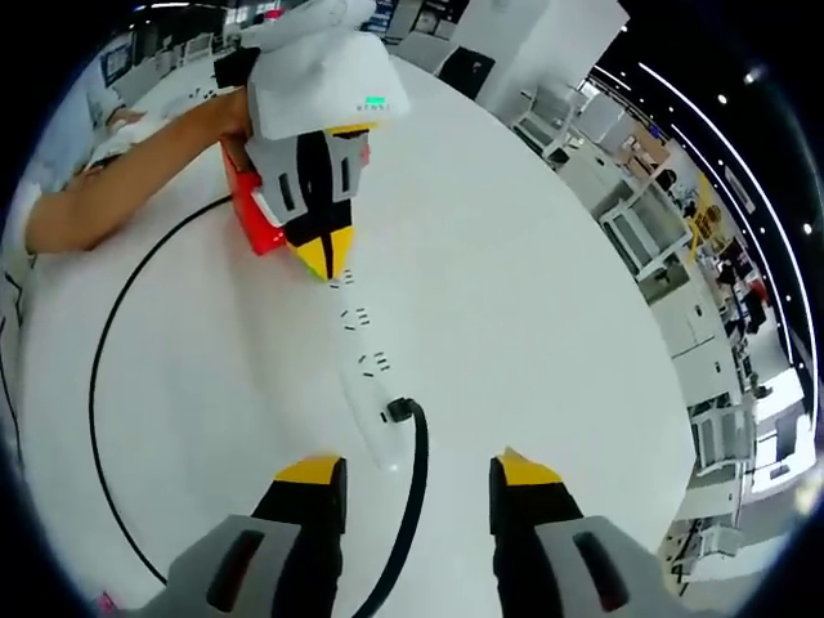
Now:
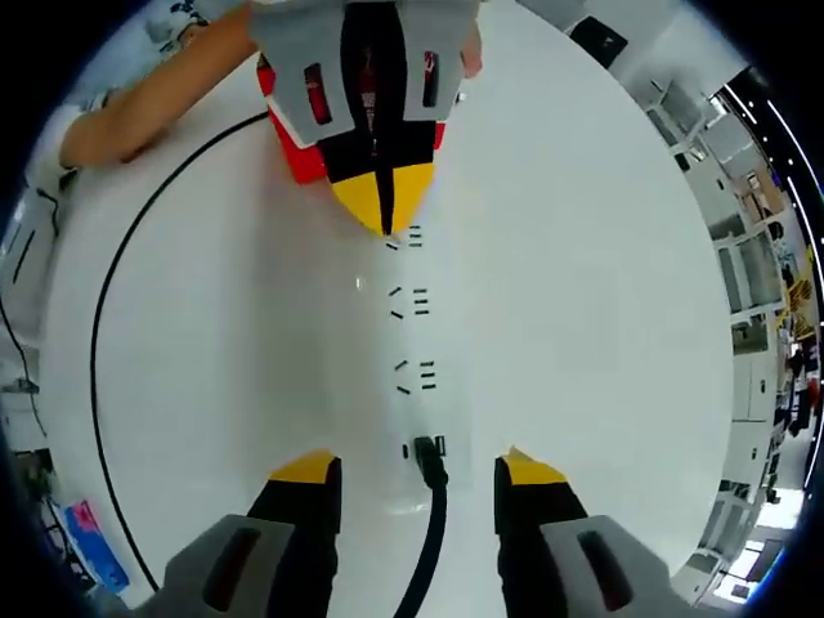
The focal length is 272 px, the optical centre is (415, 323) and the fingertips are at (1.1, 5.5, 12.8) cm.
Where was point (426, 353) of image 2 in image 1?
[377, 347]
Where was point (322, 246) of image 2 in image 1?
[285, 295]
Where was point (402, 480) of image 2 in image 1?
[387, 443]
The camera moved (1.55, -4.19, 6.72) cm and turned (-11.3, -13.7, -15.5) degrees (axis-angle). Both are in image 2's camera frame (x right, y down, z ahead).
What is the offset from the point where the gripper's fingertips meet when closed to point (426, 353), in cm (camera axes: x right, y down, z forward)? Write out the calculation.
Match in image 1: (377, 347)
Lens distortion: small
Without the rotation = (377, 347) rotated by (11.3, 13.7, 15.5) degrees = (444, 291)
Parallax in y = 291 - 353 = -62 px
Pixels from centre = 291 - 323 = -32 px
Depth = (focal length × move down - pixels from centre × move ahead) / parallax = (272 × (-4.19) - (-32) × 6.72) / (-62) = (-1139.68 - (-215.04)) / (-62) = -924.64 / (-62) = 14.9 cm
Right of the camera = (x - centre x) × depth / focal length = (426 - 415) × 14.9 / 272 = 0.6 cm
Down from the camera = (y - centre y) × depth / focal length = (353 - 323) × 14.9 / 272 = 1.6 cm
From the fingertips = (right, down, depth) - fingertips = (0.6, 1.6, 14.9) - (1.1, 5.5, 12.8) = (-0.5, -3.9, 2.1) cm
Between the fingers? no
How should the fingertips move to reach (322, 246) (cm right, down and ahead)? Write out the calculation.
Match in image 1: (285, 295)
Lens distortion: too large to triangulate
Depth ≈ 15.5 cm
Right of the camera ≈ -5.7 cm
Down from the camera ≈ -4.7 cm
From the fingertips = (right, down, depth) - fingertips = (-5.7, -4.7, 15.5) - (1.1, 5.5, 12.8) = (-6.8, -10.2, 2.7) cm
Between the fingers? no
